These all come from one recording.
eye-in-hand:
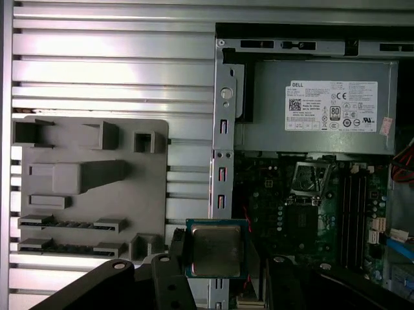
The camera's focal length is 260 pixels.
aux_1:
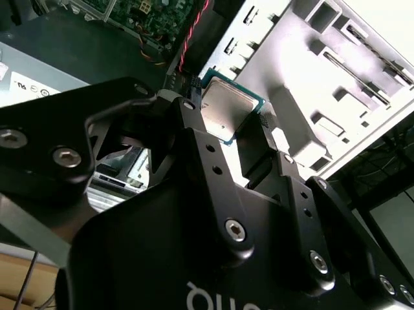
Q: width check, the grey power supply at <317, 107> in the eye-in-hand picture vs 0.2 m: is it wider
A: No
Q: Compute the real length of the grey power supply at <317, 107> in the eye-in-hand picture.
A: 0.118 m
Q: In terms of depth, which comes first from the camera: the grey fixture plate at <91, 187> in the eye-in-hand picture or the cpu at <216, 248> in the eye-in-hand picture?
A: The cpu
